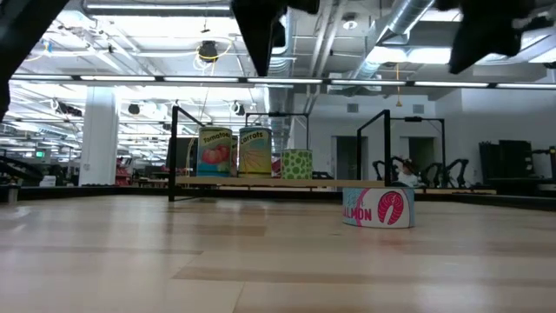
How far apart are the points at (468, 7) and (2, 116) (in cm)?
62.4
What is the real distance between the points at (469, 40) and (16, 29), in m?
0.562
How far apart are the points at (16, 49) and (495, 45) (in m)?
0.615
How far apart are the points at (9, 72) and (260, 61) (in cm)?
35.0
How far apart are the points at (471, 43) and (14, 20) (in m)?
0.560
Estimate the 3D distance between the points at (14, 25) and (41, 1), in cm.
4.6
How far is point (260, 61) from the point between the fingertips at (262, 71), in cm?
1.5
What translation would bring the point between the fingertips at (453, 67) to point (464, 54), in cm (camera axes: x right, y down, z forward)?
0.0, -0.9, -2.1
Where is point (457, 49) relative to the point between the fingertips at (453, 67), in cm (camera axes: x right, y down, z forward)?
-0.5, -1.7, -1.6
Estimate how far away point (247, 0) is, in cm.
32.0
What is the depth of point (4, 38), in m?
0.362
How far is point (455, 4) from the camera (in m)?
0.389
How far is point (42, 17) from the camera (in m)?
0.384
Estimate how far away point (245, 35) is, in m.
0.339
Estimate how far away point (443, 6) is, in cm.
39.8
